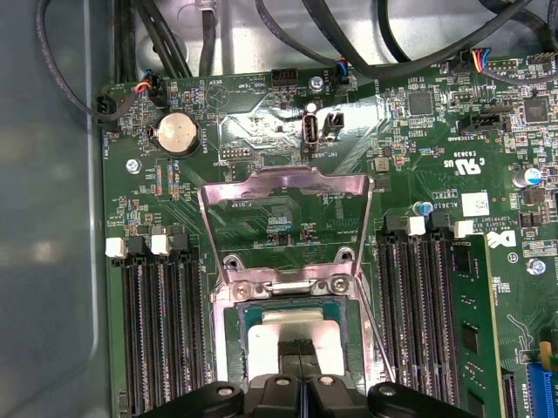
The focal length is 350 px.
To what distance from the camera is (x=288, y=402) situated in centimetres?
9.3

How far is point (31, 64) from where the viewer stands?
0.13m

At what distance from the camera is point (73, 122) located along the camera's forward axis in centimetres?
15.6

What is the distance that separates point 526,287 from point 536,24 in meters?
0.13

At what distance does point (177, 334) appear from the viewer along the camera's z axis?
0.17 metres

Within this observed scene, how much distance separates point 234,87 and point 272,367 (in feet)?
0.45

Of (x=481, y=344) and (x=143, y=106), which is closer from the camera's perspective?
(x=481, y=344)

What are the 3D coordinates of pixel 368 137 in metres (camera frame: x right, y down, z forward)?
(0.046, -0.038, 0.173)

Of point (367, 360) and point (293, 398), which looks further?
point (367, 360)

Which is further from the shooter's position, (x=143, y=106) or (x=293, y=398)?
(x=143, y=106)

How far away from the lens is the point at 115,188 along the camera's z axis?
173 millimetres

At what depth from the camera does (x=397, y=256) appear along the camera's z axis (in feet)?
0.54

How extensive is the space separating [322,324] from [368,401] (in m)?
0.06

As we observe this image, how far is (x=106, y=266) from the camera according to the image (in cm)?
16.8

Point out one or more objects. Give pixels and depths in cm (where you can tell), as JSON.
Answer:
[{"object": "round silver battery", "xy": [176, 132], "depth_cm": 16.9}, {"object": "cpu cover", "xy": [282, 185]}]

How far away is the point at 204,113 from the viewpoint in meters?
0.17

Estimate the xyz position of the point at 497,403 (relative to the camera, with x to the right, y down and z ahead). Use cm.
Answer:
(8.7, 7.5, 13.5)

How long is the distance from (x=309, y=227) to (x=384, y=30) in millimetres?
113
